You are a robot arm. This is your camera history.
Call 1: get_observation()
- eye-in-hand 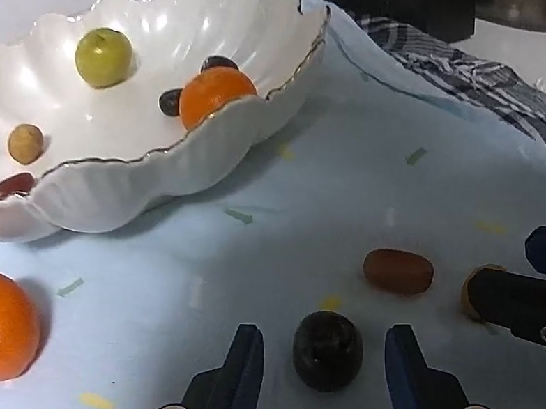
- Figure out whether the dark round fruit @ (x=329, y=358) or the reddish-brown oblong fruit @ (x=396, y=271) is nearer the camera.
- Going with the dark round fruit.
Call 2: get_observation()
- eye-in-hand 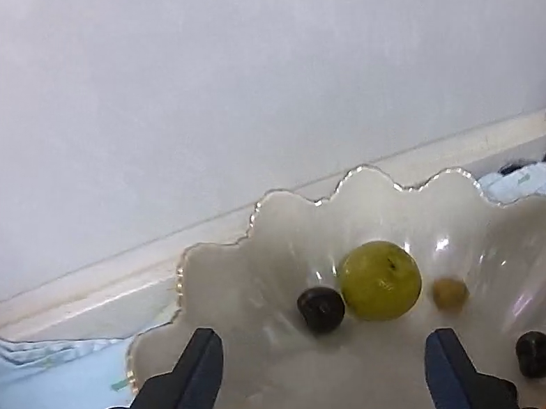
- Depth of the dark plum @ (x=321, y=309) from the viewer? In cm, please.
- About 24.5 cm.
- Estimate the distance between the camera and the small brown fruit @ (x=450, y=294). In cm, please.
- 26.3 cm, roughly.
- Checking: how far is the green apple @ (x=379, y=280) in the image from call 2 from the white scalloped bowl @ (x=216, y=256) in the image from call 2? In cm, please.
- Roughly 9.2 cm in a straight line.
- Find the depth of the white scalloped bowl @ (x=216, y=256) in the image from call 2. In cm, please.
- The camera is 23.0 cm from the white scalloped bowl @ (x=216, y=256) in the image from call 2.
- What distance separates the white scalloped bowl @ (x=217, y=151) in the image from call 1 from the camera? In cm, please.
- Estimated at 17.0 cm.
